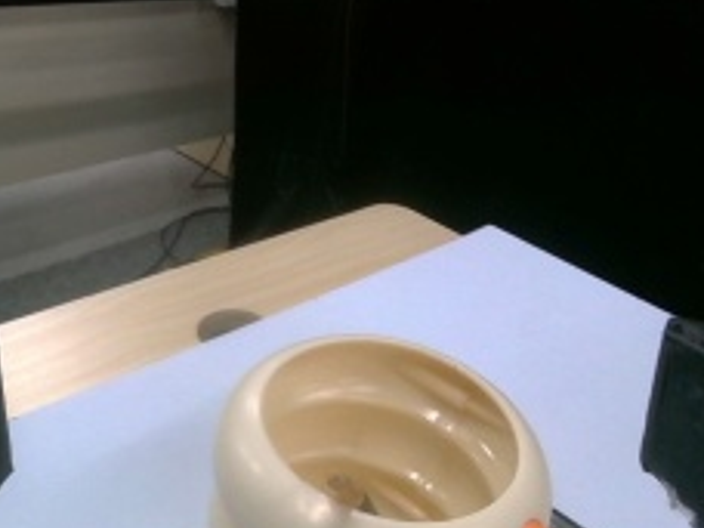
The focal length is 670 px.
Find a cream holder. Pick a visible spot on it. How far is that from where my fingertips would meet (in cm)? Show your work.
Where the fingertips would meet: pixel (314, 344), depth ≈ 11.4 cm
Cream holder: pixel (412, 440), depth ≈ 24.8 cm
Ahead = object depth − fingertip depth = 24.8 − 11.4 = 13.4 cm
Right of the fingertips ≈ 4.8 cm
Down from the fingertips ≈ 4.4 cm
Straight-line distance = √(ahead² + right² + down²) = √(13.4² + 4.8² + 4.4²) = 14.9 cm
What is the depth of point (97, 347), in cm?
40.6
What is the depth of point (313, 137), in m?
1.41
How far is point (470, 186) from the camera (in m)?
1.19
